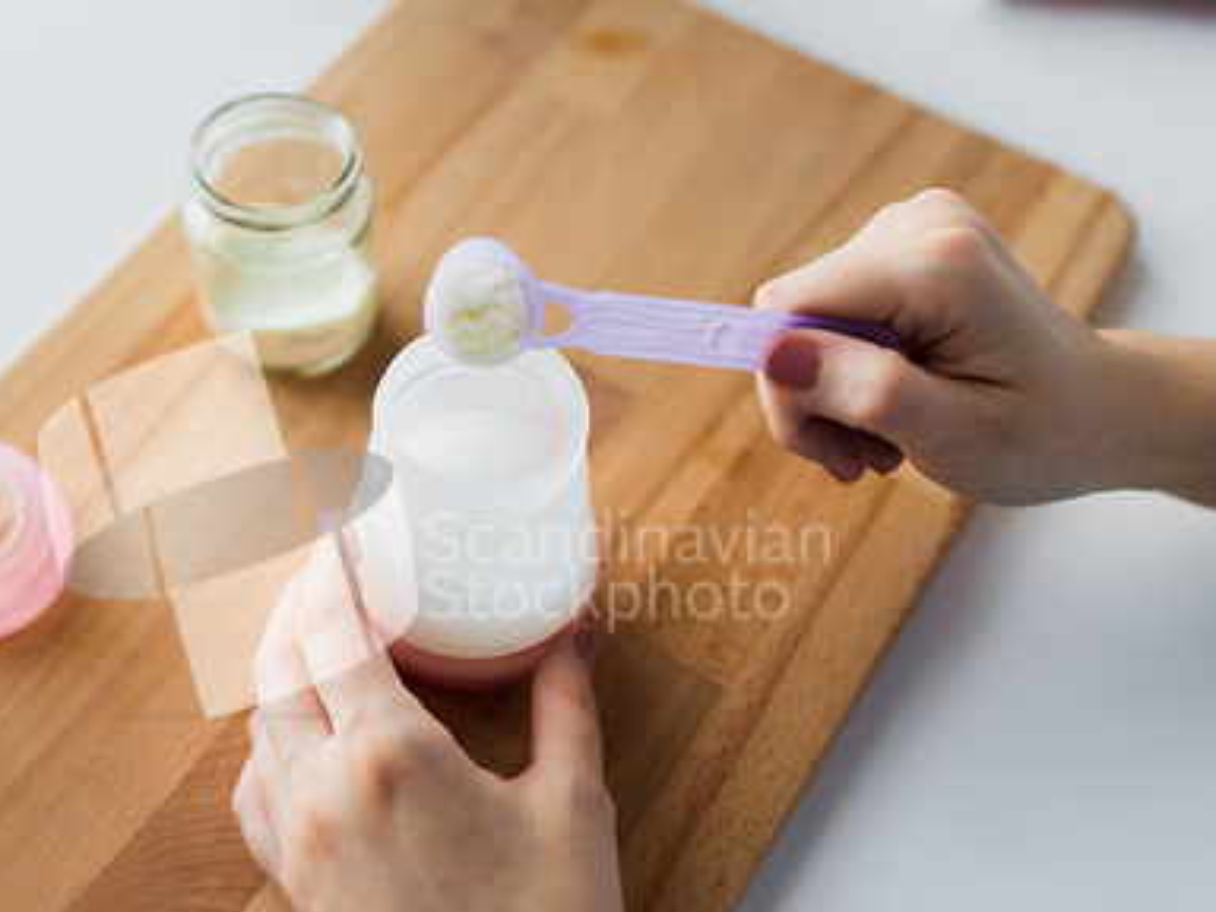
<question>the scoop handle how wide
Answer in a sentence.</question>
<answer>That'd be about 0.6 inches.</answer>
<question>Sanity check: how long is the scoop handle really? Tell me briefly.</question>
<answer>About 3.5 inches.</answer>
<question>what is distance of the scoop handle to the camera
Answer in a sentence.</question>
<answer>It's roughly 17.9 inches from the lens.</answer>
